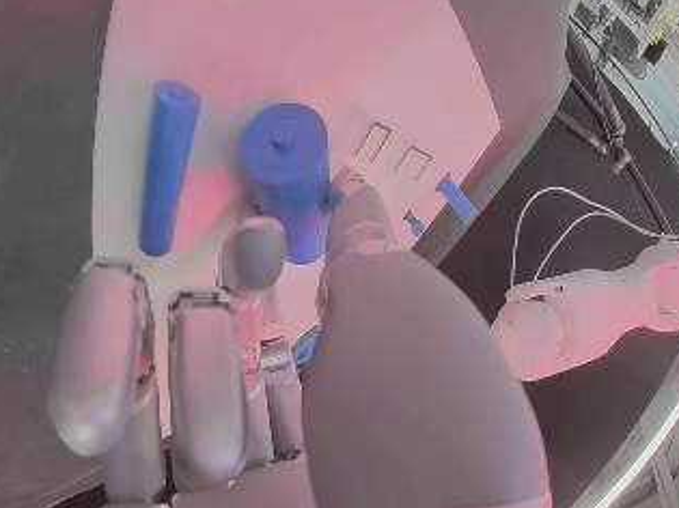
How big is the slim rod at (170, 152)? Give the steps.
True size ~ 4.9 cm
Opposite edges: (158, 256), (178, 85)
Apparent size = sqrt((178 - 158)**2 + (256 - 85)**2) = 172 px
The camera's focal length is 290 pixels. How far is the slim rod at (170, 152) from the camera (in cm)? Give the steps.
Distance from the camera = focal length * true size / apparent size = 290 * 4.9 / 172 = 8.3 cm
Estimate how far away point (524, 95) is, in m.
0.297
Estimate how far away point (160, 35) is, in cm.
6.2
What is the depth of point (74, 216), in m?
0.081
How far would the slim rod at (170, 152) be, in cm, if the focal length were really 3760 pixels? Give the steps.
Distance from the camera = focal length * true size / apparent size = 3760 * 4.9 / 172 = 107.1 cm
